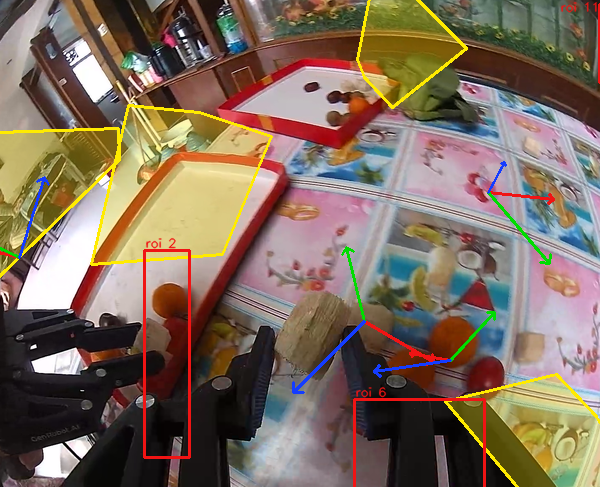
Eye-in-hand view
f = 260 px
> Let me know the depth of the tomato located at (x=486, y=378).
Roughly 12.1 centimetres from the viewpoint.
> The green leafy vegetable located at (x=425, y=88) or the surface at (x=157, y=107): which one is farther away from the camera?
I think the surface at (x=157, y=107).
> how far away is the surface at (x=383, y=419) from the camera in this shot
Estimated at 6.1 centimetres.
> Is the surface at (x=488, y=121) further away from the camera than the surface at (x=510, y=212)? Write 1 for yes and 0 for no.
1
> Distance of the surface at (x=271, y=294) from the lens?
It's roughly 22.6 centimetres from the lens.
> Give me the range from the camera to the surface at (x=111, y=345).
That's 14.5 centimetres.
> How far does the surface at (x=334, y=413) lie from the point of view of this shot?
Maybe 15.6 centimetres.
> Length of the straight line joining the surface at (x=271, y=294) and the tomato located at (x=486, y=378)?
Around 18.6 centimetres.
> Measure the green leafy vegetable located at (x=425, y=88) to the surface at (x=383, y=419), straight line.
They're about 37.5 centimetres apart.
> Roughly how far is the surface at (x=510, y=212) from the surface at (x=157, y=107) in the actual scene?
220.3 centimetres or so.
